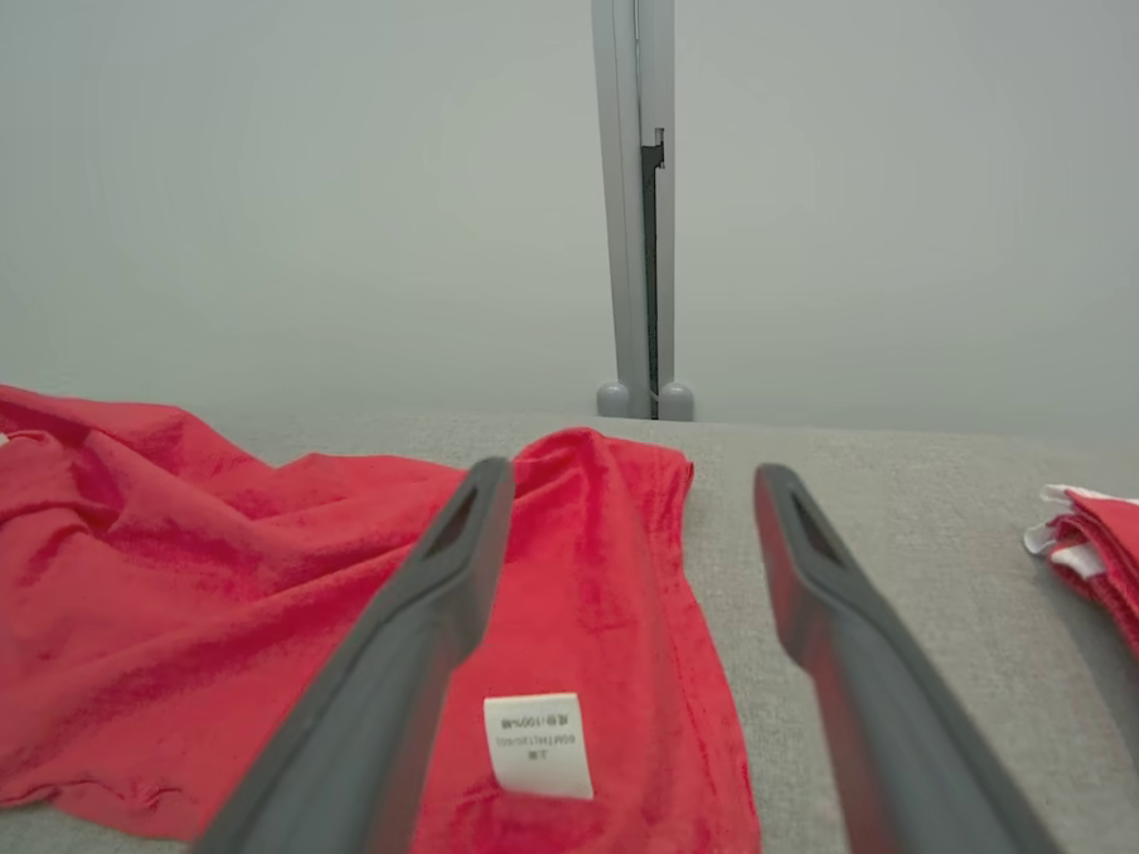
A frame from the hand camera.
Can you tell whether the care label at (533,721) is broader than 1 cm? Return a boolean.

True

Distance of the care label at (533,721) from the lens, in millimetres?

Approximately 156 mm

